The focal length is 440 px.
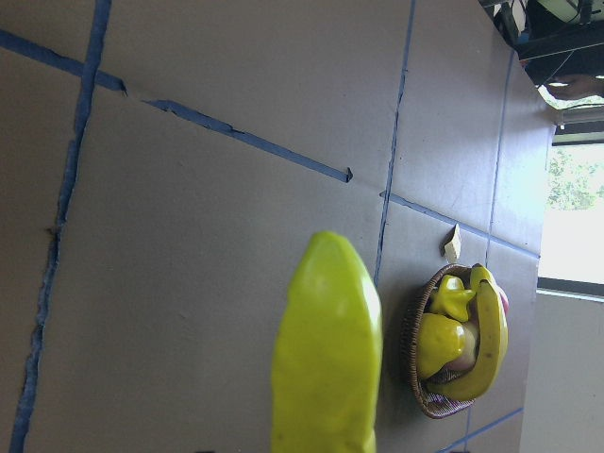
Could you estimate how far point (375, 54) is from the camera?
1.808 ft

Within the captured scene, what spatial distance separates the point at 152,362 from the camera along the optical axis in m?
0.345

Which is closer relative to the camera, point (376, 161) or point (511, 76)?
point (376, 161)

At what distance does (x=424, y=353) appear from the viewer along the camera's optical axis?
591mm

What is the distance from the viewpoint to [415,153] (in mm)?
641

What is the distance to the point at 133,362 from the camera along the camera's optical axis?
33.3 centimetres

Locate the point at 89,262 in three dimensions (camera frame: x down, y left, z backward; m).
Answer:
(0.024, 0.148, -0.305)

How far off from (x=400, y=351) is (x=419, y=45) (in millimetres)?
440

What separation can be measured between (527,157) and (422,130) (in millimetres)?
536

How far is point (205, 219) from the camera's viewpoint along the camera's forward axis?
375 mm

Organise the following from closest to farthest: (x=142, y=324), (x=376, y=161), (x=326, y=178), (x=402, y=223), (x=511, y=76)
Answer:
(x=142, y=324) < (x=326, y=178) < (x=376, y=161) < (x=402, y=223) < (x=511, y=76)

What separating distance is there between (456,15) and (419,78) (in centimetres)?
17.4

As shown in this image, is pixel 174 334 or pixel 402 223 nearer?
pixel 174 334

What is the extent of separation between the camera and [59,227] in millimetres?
289

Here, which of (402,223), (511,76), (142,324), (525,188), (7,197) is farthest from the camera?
(525,188)

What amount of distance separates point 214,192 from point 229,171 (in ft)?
0.083

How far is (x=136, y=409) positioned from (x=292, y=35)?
368 mm

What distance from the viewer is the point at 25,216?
0.274 m

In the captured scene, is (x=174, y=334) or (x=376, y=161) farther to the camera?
(x=376, y=161)

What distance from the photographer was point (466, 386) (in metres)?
0.611

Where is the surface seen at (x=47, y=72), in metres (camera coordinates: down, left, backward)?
(-0.100, 0.162, -0.279)

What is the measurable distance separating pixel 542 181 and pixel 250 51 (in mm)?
1020

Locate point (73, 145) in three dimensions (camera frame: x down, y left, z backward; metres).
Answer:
(-0.056, 0.153, -0.293)
